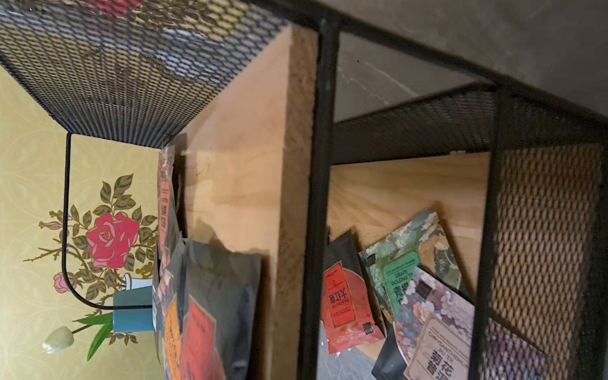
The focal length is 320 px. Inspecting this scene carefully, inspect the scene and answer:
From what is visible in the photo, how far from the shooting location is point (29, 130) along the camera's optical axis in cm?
62.6

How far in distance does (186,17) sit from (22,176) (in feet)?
2.567

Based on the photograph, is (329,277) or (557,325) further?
(329,277)

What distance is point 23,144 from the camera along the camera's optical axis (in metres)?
0.620

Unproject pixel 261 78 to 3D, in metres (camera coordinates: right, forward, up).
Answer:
(-0.012, 0.086, 0.027)

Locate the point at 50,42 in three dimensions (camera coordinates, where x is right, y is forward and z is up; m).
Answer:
(-0.087, 0.104, 0.046)

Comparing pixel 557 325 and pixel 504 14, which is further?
pixel 504 14

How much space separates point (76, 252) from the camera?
26.49 inches

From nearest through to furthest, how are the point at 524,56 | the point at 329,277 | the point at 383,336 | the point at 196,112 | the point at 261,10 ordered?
the point at 261,10
the point at 196,112
the point at 524,56
the point at 383,336
the point at 329,277

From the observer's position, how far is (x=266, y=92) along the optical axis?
0.270 feet

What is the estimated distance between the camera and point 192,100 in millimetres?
134

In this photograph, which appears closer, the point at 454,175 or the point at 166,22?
the point at 166,22

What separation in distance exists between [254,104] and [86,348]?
86.3 centimetres

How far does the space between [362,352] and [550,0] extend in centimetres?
25.9

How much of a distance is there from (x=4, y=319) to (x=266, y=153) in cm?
85.8

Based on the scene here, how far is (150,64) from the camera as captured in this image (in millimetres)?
108

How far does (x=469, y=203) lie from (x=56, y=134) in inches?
31.02

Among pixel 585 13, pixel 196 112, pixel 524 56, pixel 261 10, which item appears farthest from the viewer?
pixel 524 56

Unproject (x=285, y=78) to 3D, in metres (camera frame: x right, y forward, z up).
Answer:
(-0.004, 0.073, 0.023)

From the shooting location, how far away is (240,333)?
82mm

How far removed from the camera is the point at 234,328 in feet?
0.278

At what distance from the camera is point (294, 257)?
7.3 cm
